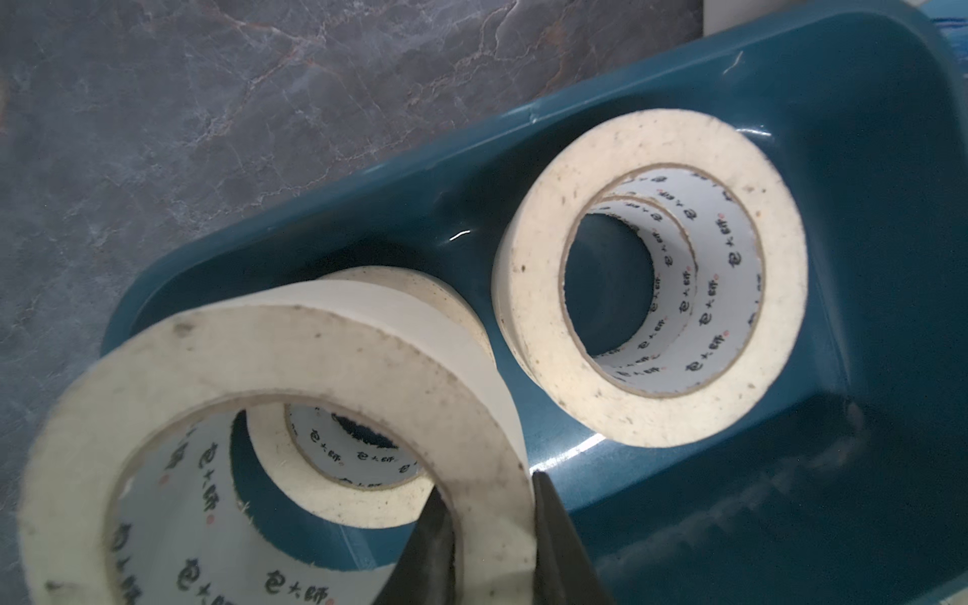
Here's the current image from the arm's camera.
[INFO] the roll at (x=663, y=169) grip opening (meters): 0.116
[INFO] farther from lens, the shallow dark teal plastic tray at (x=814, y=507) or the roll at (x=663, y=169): shallow dark teal plastic tray
